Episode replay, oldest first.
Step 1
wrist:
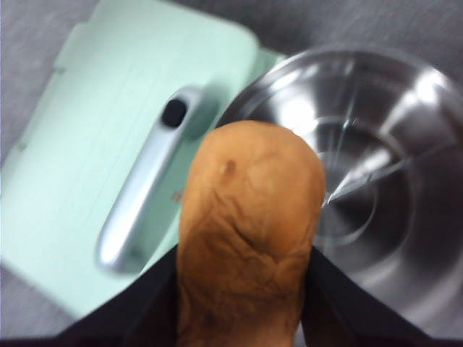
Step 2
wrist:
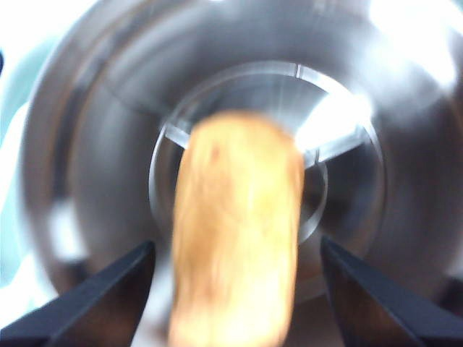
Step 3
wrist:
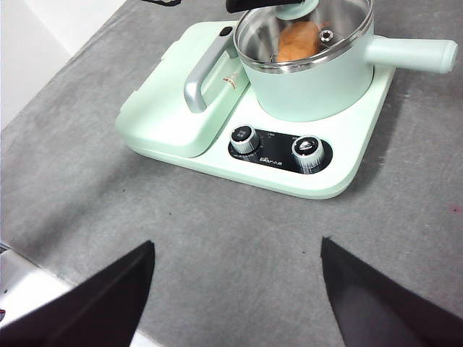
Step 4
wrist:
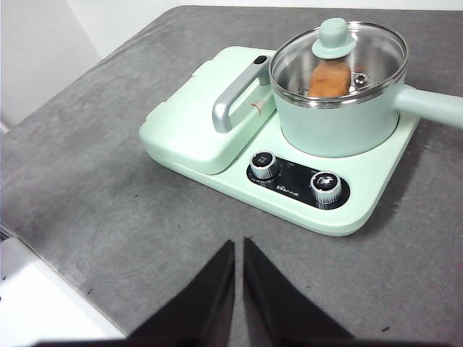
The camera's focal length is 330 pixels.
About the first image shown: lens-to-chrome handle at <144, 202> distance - 21.2 cm
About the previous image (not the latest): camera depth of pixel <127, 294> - 9.7 cm
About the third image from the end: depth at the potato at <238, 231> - 10.5 cm
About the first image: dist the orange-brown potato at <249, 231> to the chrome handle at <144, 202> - 13.8 cm
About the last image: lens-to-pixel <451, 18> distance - 62.4 cm
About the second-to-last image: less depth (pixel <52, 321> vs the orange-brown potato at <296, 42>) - Pixel <52, 321>
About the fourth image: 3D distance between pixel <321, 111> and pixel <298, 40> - 12.5 cm
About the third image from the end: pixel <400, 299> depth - 8.0 cm
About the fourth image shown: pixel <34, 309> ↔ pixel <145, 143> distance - 27.0 cm
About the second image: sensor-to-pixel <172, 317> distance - 12.0 cm
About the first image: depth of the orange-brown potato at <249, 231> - 9.0 cm
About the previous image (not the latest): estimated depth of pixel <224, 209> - 43.8 cm
